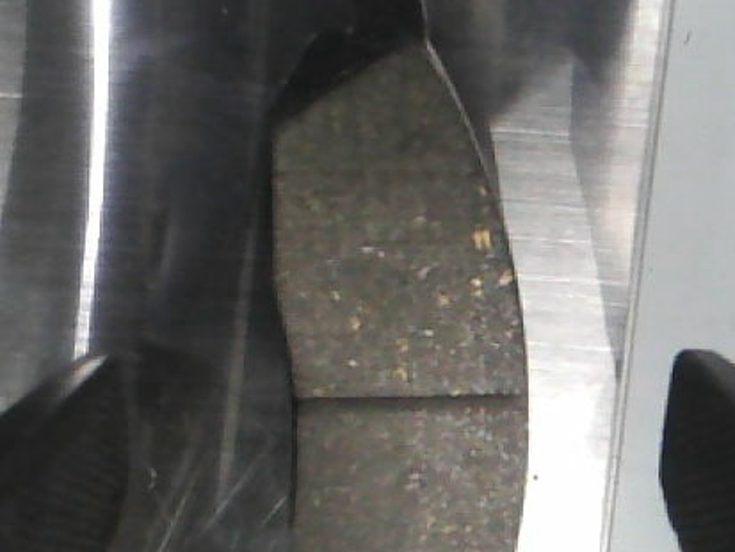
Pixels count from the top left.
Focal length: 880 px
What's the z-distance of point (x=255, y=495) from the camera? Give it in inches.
7.0
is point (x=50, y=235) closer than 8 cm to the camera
No.
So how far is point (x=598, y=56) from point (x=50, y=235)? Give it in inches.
3.8
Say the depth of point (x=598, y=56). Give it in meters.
0.140
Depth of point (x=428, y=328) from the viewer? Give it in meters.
0.127
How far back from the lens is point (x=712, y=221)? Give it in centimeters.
16.4
